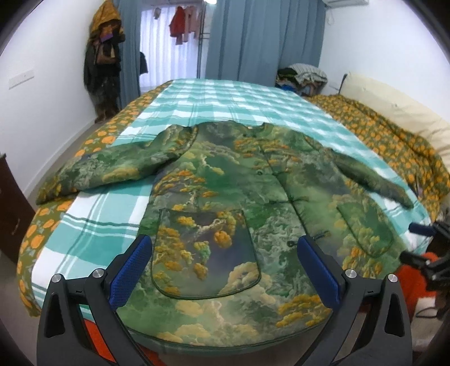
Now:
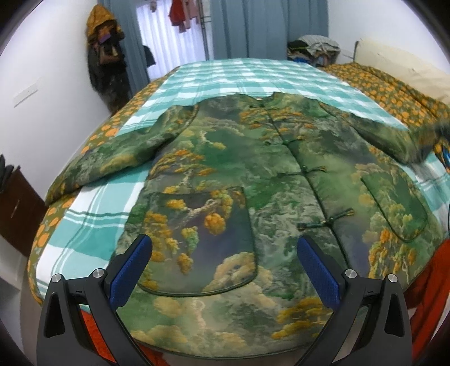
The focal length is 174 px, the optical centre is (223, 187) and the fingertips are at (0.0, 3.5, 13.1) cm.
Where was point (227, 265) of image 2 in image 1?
[236, 271]
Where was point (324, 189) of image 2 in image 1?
[307, 215]
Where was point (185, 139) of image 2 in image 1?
[187, 161]
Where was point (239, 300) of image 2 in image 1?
[249, 298]
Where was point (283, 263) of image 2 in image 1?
[279, 270]
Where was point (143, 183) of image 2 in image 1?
[147, 197]
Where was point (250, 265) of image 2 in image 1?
[255, 271]
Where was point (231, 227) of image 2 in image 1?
[236, 242]
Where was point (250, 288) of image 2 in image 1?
[256, 289]
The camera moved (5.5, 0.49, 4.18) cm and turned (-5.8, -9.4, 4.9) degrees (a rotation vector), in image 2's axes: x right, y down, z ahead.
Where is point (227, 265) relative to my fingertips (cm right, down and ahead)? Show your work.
Match in image 1: (236, 271)
Lens distortion: small
Without the rotation = (236, 271) rotated by (5.8, 9.4, -4.9) degrees = (271, 250)
Parallax in x = 271 - 227 = 44 px
Pixels from centre = 271 - 223 = 48 px
Depth = (focal length * move right - pixels from centre * move ahead) / parallax = (174 * 5.5 - 48 * 4.18) / 44 = (957 - 200.64) / 44 = 756.36 / 44 = 17.2 cm
Right of the camera: about 0.4 cm
Down from the camera: about 8.2 cm
Offset = (right, down, depth) - fingertips = (0.4, 8.2, 17.2) - (0.0, 3.5, 13.1) = (0.4, 4.7, 4.1) cm
Between the fingers? no
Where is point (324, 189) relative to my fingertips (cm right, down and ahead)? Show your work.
Match in image 1: (307, 215)
Lens distortion: too large to triangulate
Estimated depth: about 21.9 cm
Right of the camera: about 14.4 cm
Down from the camera: about 0.3 cm
Offset = (right, down, depth) - fingertips = (14.4, 0.3, 21.9) - (0.0, 3.5, 13.1) = (14.4, -3.2, 8.8) cm
Between the fingers? no
